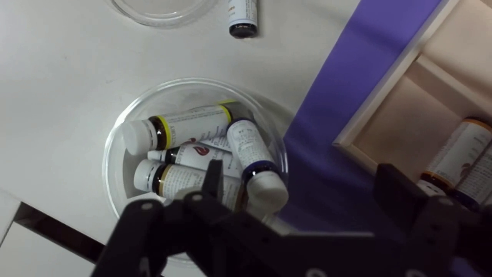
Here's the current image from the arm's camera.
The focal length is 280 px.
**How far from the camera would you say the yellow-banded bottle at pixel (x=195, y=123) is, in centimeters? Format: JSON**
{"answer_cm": 19.6}

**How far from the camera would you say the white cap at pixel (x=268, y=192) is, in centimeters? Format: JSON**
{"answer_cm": 15.9}

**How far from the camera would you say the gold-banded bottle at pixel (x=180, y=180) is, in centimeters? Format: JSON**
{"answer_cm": 18.8}

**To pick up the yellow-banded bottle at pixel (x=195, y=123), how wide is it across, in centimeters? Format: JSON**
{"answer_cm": 2.2}

